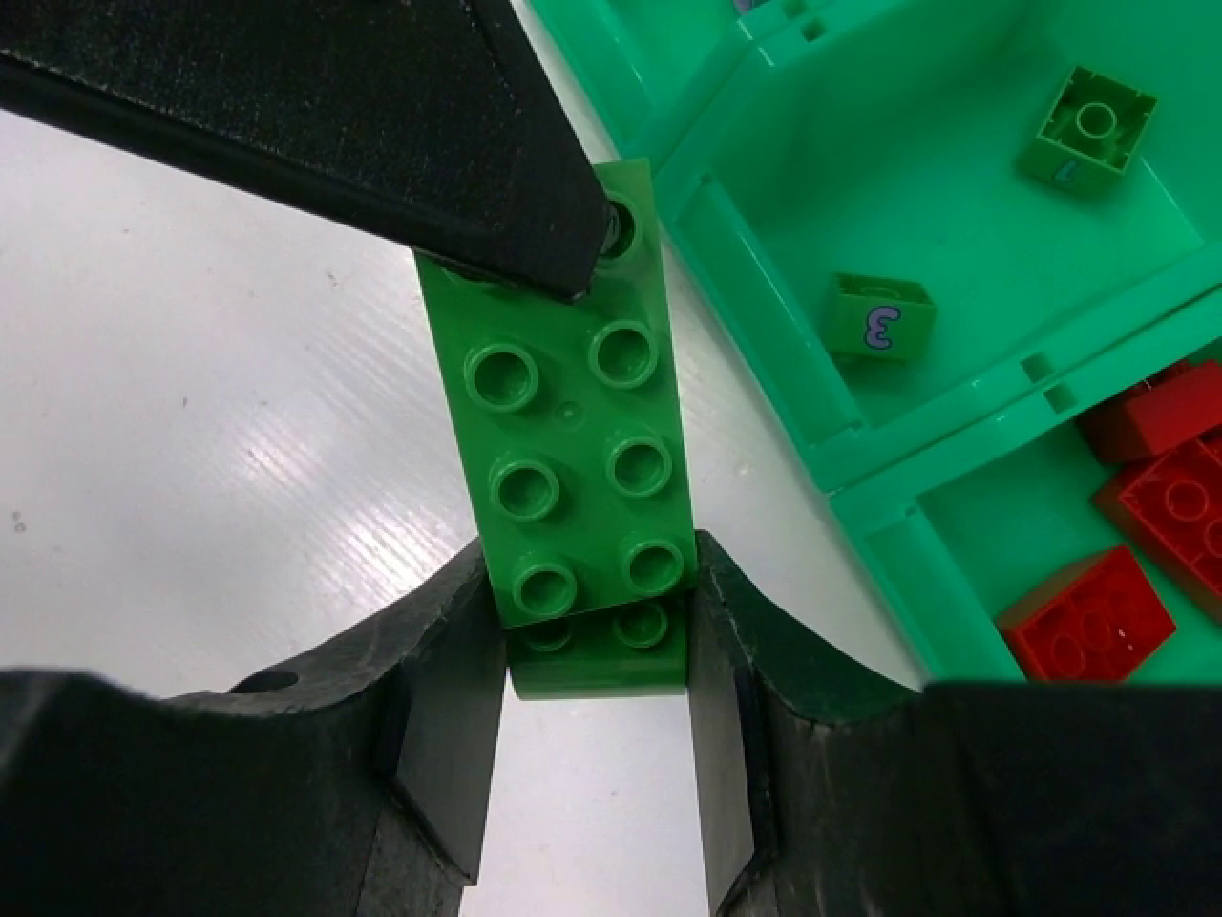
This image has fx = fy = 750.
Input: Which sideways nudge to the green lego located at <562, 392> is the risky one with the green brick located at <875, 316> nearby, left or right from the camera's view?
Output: Right.
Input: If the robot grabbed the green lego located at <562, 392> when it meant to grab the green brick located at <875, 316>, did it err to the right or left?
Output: Left.
